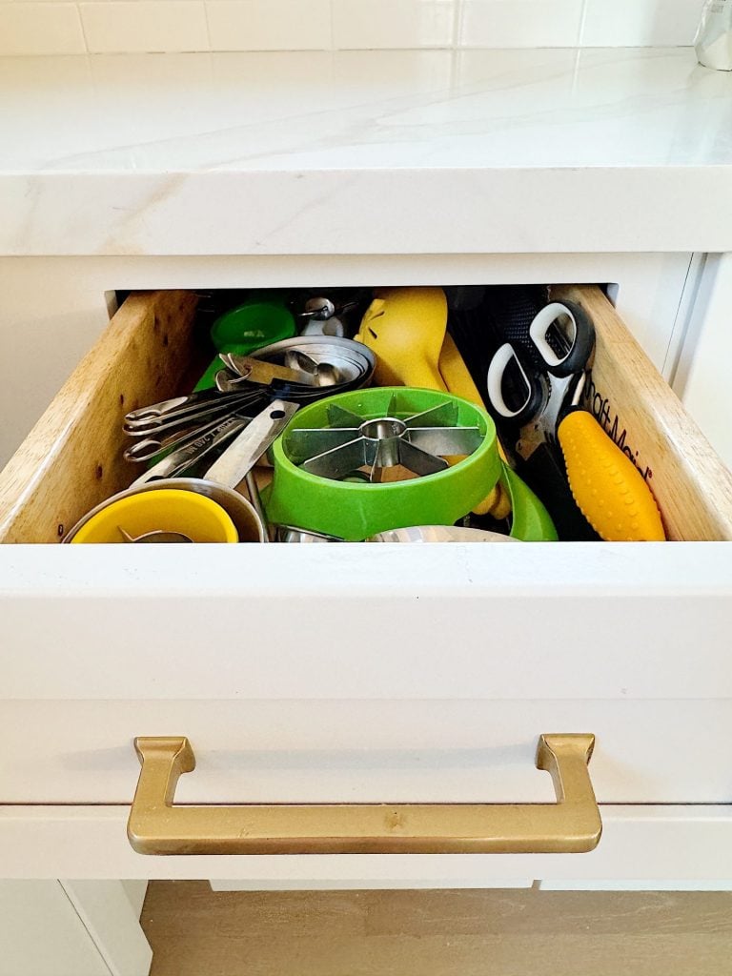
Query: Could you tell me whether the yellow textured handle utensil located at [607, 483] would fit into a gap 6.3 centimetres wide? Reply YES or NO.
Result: YES.
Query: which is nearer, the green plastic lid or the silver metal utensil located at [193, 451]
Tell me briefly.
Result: the silver metal utensil
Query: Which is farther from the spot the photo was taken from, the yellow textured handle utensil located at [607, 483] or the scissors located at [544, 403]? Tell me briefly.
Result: The scissors is the more distant one.
